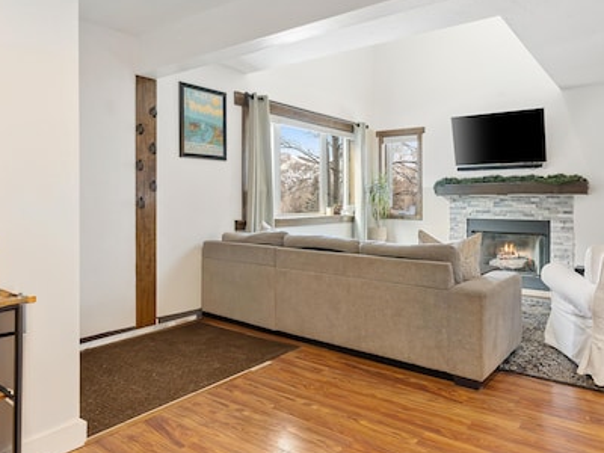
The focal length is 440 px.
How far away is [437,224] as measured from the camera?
642 cm

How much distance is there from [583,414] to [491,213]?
3.85 meters

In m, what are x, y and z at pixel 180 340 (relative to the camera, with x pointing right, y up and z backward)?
(-1.00, -0.96, -3.84)

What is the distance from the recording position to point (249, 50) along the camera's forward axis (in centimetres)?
333

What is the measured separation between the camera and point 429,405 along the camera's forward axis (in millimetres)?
2467

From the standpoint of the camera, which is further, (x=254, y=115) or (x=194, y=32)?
(x=254, y=115)

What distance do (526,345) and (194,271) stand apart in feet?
10.3

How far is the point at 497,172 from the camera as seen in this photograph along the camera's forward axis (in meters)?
5.84

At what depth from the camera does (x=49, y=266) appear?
2151mm

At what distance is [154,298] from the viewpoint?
4260 mm

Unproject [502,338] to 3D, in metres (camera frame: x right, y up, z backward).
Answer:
(1.35, -0.75, -2.81)

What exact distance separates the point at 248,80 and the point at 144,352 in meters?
3.07

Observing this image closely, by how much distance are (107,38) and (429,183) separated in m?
4.56

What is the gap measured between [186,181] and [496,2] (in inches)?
125

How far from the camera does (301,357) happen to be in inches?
132

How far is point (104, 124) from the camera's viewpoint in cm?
389

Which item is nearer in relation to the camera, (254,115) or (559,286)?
(559,286)

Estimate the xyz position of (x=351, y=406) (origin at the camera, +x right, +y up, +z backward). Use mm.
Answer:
(291, -1030, -2505)

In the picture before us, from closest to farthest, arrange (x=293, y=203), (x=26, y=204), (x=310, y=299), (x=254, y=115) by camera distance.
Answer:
1. (x=26, y=204)
2. (x=310, y=299)
3. (x=254, y=115)
4. (x=293, y=203)

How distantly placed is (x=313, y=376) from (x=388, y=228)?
4.38 metres

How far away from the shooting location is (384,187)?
22.9ft

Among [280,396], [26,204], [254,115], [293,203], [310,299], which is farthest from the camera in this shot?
[293,203]

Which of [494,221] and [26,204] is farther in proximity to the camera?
[494,221]
